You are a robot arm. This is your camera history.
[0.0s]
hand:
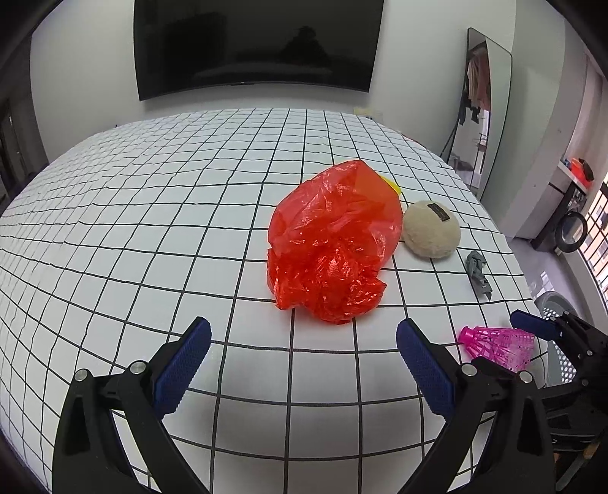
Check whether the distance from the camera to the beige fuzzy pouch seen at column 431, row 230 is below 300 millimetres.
Yep
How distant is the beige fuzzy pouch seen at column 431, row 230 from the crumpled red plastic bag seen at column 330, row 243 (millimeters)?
120
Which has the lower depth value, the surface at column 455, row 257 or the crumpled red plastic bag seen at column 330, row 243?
crumpled red plastic bag seen at column 330, row 243
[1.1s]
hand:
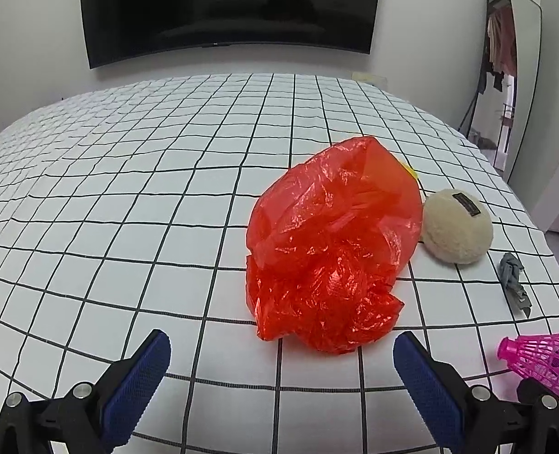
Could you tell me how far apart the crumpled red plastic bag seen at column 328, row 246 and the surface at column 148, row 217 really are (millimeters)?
165
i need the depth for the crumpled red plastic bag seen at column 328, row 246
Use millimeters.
120
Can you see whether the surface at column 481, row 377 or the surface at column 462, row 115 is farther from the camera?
surface at column 462, row 115
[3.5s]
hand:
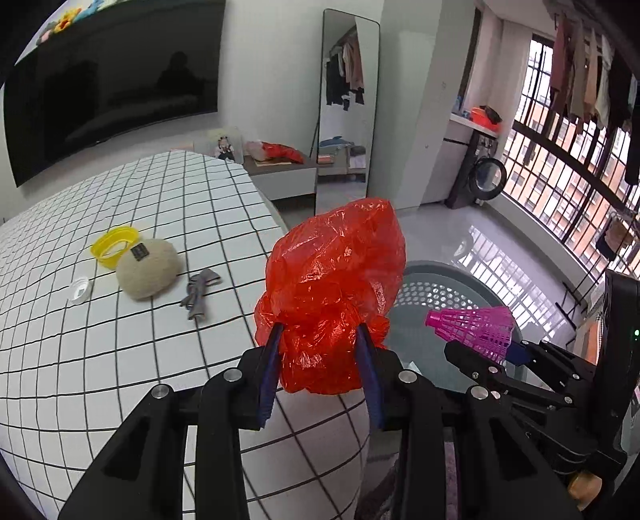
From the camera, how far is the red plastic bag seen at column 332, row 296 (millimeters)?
104
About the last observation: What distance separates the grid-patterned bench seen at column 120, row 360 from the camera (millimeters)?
158
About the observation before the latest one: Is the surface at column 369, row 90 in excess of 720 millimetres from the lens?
Nope
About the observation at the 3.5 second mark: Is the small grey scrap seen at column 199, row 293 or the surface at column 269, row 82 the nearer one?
small grey scrap seen at column 199, row 293
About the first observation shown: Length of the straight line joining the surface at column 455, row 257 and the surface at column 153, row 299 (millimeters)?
306
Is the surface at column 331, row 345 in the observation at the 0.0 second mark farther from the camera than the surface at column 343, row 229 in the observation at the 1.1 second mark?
Yep
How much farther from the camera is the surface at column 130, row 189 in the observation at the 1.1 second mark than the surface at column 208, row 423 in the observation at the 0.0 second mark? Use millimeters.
136
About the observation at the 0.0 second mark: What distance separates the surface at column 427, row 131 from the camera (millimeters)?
1228
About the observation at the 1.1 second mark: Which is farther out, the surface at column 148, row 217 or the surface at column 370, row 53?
surface at column 370, row 53
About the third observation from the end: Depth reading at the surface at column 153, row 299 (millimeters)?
164
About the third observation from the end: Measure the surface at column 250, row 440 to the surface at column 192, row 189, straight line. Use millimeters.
278
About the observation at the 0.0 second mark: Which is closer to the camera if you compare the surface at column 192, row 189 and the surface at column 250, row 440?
surface at column 250, row 440
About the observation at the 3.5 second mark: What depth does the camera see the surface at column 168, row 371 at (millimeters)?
166
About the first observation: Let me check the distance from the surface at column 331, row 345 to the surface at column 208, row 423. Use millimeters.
102
